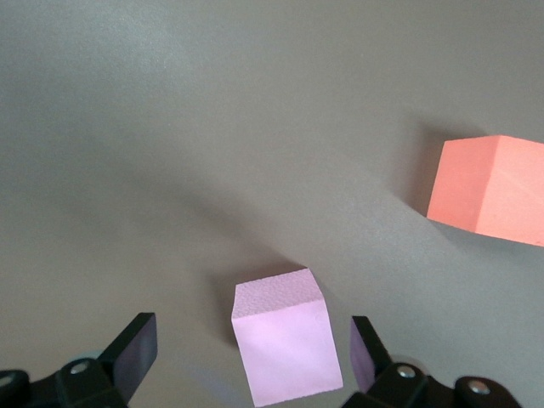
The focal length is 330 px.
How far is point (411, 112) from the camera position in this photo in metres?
0.249

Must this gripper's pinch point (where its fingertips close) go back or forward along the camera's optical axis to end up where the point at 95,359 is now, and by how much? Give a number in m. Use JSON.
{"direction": "back", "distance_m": 0.053}

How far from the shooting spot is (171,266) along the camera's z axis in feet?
0.833

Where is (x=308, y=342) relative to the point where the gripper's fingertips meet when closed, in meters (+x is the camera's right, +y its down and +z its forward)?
(0.032, 0.022, 0.041)

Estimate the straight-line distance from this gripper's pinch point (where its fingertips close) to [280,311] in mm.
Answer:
41

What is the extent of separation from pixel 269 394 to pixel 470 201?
0.590 feet

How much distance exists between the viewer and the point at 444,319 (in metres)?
0.272

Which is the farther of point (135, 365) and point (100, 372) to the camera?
point (135, 365)

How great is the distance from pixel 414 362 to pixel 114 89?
12.59 inches

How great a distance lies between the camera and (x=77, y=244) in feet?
0.812

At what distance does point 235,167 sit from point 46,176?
0.138 metres

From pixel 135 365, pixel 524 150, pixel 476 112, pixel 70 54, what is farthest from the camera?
pixel 476 112

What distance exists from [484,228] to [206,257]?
192 millimetres

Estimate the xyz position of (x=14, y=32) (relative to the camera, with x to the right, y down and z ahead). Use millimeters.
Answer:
(-179, -121, 226)

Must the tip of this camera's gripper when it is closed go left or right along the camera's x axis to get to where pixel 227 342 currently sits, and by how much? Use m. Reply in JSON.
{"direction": "left", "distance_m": 0.028}

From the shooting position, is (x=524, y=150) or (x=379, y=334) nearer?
(x=524, y=150)

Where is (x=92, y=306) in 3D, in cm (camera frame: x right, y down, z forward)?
(-14.2, 7.7, 25.4)

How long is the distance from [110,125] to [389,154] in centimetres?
20.8

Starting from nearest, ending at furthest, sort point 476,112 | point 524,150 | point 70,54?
1. point 524,150
2. point 70,54
3. point 476,112

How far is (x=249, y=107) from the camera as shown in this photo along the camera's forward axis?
0.241 m

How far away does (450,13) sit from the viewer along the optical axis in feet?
0.789

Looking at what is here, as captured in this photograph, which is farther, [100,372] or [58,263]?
[58,263]

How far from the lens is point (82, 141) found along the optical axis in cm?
23.8

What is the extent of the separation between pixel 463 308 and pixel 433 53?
0.674ft

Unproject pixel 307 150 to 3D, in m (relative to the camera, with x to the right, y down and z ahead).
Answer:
(0.024, -0.043, 0.248)

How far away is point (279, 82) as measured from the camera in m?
0.240

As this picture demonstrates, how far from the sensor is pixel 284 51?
0.780 ft
